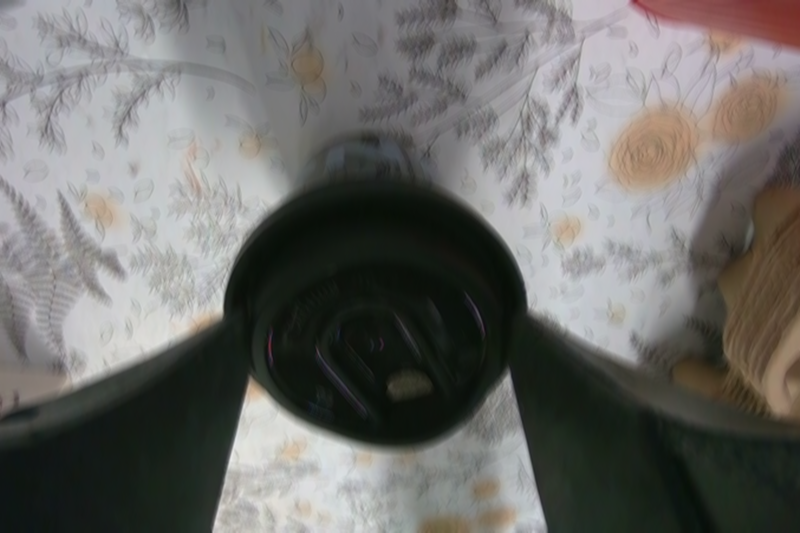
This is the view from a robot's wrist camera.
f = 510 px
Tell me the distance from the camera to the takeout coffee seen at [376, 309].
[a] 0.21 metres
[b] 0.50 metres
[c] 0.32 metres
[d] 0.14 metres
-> d
